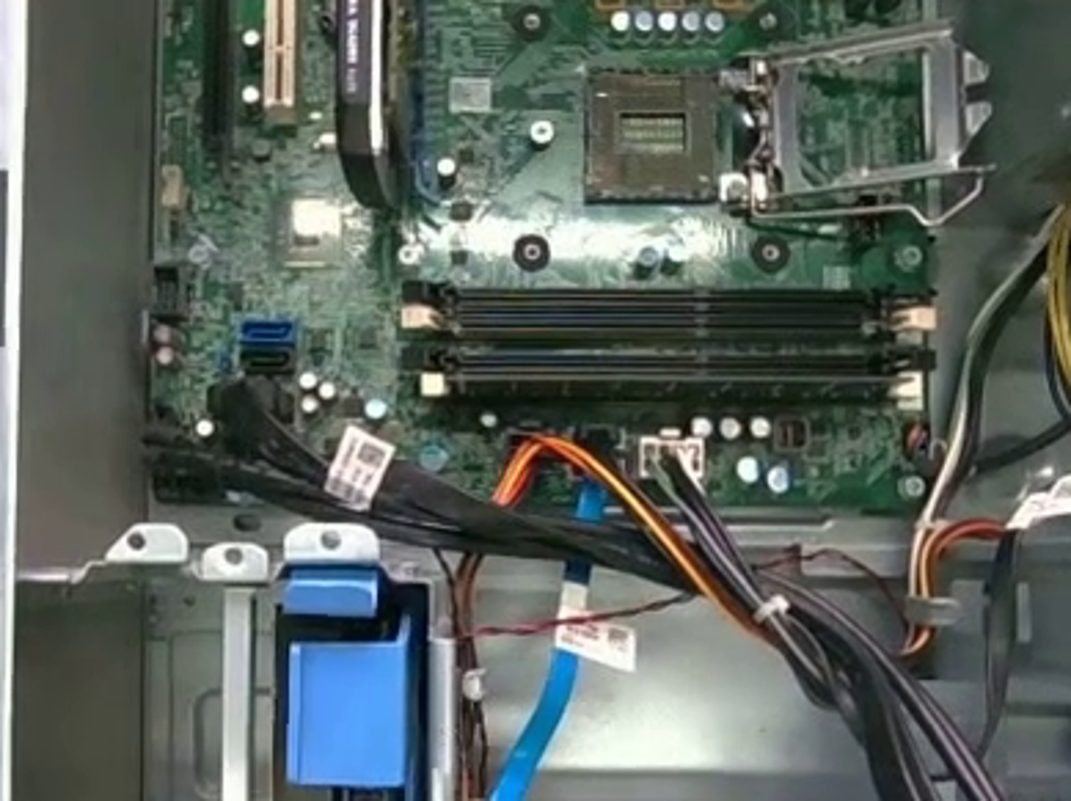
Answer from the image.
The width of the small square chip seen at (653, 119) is 0.04 m.
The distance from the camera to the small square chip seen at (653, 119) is 0.34 m.
